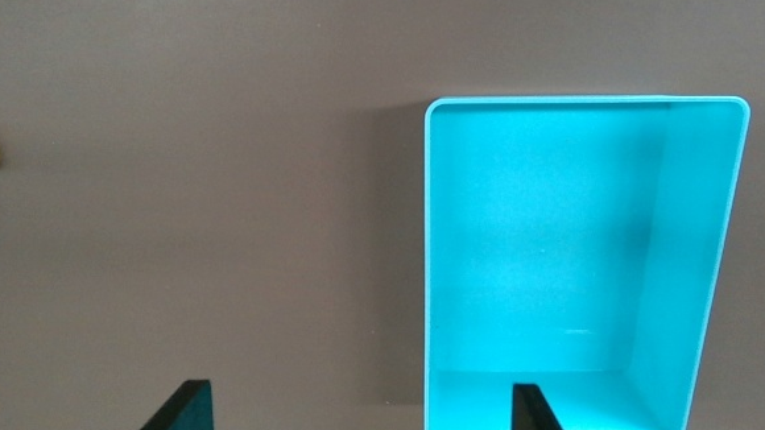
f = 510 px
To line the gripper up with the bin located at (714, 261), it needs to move 271 mm right.
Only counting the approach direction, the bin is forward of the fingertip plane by 250 mm.
